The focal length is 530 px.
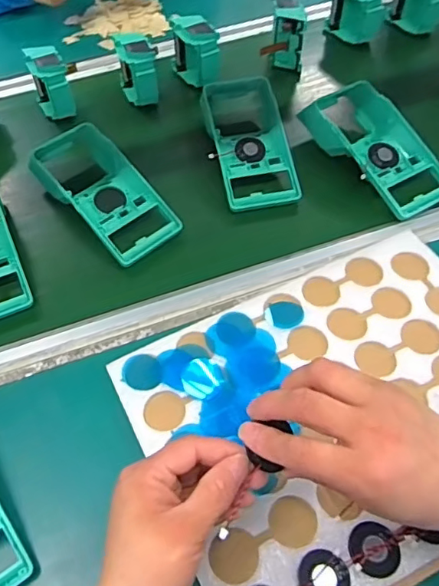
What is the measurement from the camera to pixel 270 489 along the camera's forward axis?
397mm

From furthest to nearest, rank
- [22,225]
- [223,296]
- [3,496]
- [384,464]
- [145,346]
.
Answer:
[22,225] → [223,296] → [145,346] → [3,496] → [384,464]

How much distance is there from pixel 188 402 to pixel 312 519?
0.128 m

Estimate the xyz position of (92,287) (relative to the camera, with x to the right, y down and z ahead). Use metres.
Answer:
(-0.130, -0.006, 0.533)

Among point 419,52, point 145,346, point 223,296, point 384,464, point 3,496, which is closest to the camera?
point 384,464

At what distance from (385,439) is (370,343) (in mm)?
199

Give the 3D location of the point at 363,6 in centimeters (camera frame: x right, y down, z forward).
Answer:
(20.2, -40.2, 74.8)

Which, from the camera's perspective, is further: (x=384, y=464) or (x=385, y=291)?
(x=385, y=291)

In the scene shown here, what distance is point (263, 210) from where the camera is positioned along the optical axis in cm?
60.1

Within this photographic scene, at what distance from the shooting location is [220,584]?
0.362 metres

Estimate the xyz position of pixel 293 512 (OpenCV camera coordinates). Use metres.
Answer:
(0.053, 0.159, 0.390)

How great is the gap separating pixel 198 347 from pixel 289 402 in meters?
0.173

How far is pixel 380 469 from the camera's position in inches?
10.81

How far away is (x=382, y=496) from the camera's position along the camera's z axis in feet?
0.903

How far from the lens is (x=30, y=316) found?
20.15 inches

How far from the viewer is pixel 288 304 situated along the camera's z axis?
19.43 inches

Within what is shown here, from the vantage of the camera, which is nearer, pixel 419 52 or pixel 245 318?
pixel 245 318

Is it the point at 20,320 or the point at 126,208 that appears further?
the point at 126,208

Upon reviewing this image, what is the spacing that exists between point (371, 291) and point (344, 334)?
0.054 m

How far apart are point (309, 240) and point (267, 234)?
0.149 ft

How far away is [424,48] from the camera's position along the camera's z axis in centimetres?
82.1

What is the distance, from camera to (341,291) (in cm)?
50.2

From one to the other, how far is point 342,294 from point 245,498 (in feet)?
0.761
